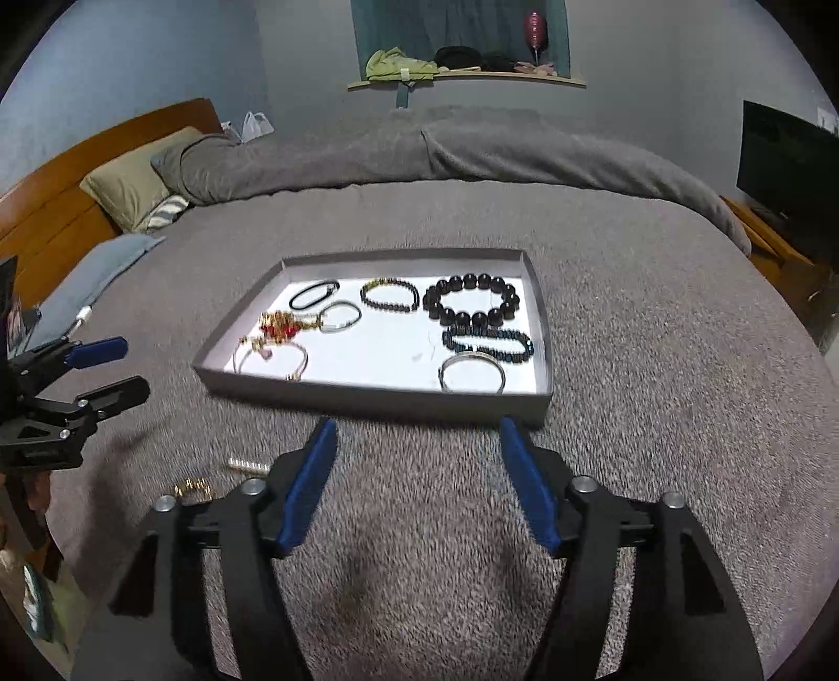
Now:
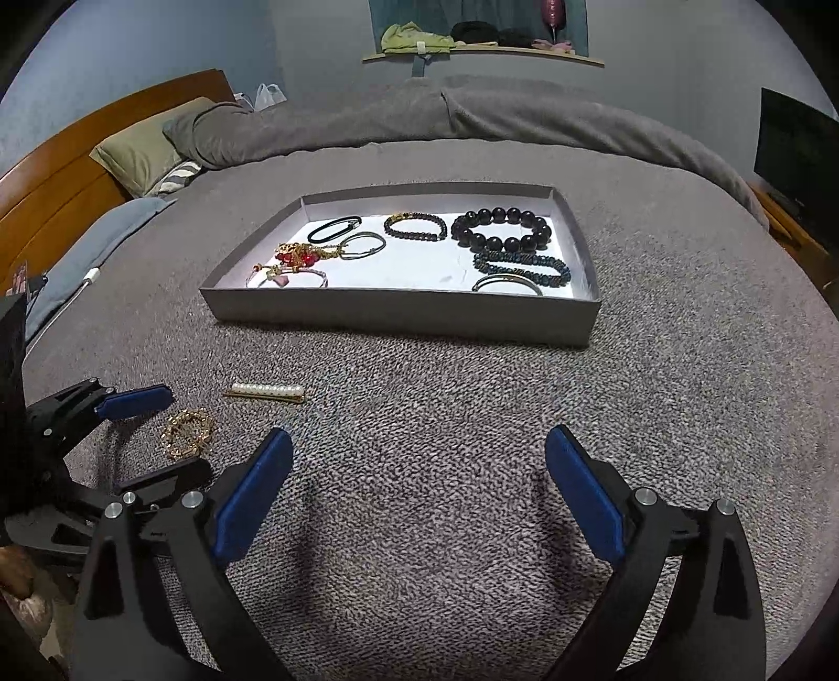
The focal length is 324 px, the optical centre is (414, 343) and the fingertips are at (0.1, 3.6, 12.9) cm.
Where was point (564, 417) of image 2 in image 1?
[510, 500]
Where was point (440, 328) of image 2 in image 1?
[407, 415]
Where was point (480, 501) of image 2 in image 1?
[435, 569]
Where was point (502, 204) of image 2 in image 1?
[473, 269]
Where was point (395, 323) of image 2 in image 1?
[368, 411]
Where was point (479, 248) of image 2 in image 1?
[448, 322]
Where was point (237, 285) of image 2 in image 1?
[225, 360]
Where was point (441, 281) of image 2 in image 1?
[413, 359]
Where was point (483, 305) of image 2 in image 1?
[445, 400]
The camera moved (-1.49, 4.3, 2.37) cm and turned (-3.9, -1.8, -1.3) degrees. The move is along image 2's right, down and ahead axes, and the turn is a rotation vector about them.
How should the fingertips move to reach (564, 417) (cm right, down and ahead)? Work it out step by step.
Match in image 1: (510, 500)
Lens distortion: too large to triangulate
Estimated depth ≈ 14.6 cm
Right of the camera ≈ 7.5 cm
Down from the camera ≈ 3.7 cm
From the fingertips = (right, down, depth) - fingertips = (7.5, 3.7, 14.6) - (0.1, 3.6, 12.9) = (7.4, 0.1, 1.7) cm
Between the fingers? no
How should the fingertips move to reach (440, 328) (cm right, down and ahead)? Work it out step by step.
Match in image 1: (407, 415)
Lens distortion: small
Corrected for the turn = (407, 415) rotated by (3.9, 1.8, 1.3) degrees = (416, 392)
Disparity in y = 392 - 328 = 64 px
Pixels from centre = 392 - 343 = 49 px
Depth = (focal length * move down - pixels from centre * move ahead) / disparity = (324 * 4.3 - 49 * 2.37) / 64 = (1393.2 - 116.13) / 64 = 1277.07 / 64 = 20.0 cm
Right of the camera = (x - centre x) * depth / focal length = (440 - 414) * 20.0 / 324 = 1.6 cm
Down from the camera = (y - centre y) * depth / focal length = (328 - 343) * 20.0 / 324 = -0.9 cm
From the fingertips = (right, down, depth) - fingertips = (1.6, -0.9, 20.0) - (0.1, 3.6, 12.9) = (1.5, -4.5, 7.1) cm
Between the fingers? no
